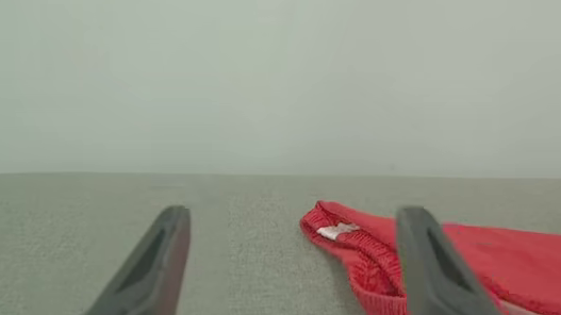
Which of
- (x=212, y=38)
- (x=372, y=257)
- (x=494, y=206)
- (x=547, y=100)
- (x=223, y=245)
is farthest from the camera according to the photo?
(x=547, y=100)

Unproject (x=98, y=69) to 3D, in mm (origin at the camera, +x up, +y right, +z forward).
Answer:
(98, -203, 582)

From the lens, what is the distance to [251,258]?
35.5cm

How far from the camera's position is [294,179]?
1.547ft

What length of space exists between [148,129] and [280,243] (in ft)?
1.000

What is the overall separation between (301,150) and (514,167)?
0.287m

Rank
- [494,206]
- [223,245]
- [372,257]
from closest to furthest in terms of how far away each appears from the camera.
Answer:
[372,257], [223,245], [494,206]

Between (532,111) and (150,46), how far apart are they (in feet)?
1.544

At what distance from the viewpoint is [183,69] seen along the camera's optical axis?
23.22 inches

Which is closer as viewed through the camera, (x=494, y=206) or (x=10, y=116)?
(x=494, y=206)

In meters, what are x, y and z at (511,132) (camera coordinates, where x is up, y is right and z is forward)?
(0.032, 0.294, 0.664)

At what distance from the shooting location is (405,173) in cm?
67.7

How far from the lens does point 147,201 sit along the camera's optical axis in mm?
419

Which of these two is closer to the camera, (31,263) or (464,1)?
(31,263)

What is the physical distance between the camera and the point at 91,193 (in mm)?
431

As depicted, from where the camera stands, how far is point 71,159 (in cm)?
62.5

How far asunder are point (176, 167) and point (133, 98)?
0.099m

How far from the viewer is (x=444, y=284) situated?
0.083m

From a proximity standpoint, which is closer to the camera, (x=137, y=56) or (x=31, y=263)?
(x=31, y=263)

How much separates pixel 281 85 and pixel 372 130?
0.127m

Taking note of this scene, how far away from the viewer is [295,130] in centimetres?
63.6

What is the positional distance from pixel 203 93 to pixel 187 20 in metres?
0.083

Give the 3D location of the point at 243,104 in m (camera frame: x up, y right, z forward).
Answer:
(0.062, -0.045, 0.615)
